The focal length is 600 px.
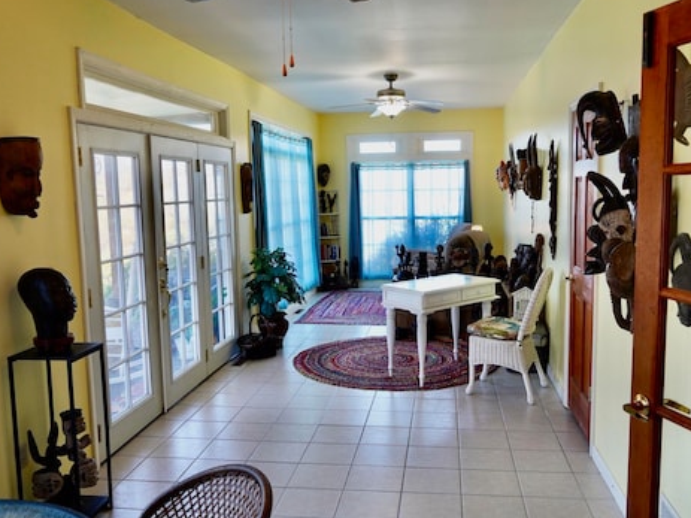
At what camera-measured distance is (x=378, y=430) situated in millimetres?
3798

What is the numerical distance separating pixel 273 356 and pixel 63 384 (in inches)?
102

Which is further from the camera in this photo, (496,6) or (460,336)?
(460,336)

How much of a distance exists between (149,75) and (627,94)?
9.38 feet

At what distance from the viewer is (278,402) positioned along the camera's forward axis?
4.36m

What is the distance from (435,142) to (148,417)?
240 inches

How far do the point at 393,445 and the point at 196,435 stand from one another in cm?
126

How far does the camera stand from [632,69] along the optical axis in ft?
8.55

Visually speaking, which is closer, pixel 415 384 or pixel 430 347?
pixel 415 384

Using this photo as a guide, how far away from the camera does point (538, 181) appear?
511 cm

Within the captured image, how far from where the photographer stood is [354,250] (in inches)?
356

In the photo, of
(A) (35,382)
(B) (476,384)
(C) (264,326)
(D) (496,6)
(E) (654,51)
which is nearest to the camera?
(E) (654,51)

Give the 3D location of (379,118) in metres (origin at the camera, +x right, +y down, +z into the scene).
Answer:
(0.51, -2.05, 8.73)

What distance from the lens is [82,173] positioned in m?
3.25

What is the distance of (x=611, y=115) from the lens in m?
2.49

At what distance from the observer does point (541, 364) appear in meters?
4.72

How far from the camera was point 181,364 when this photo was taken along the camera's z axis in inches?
177

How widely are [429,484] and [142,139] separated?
2737 mm

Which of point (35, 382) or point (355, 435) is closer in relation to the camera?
point (35, 382)

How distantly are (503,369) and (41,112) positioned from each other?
12.8ft

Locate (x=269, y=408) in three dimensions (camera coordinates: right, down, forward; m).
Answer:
(-0.54, 1.06, 4.24)

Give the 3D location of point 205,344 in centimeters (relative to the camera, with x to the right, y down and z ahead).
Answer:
(-114, 70, 488)

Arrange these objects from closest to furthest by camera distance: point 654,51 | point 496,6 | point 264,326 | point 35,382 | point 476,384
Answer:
point 654,51 < point 35,382 < point 496,6 < point 476,384 < point 264,326
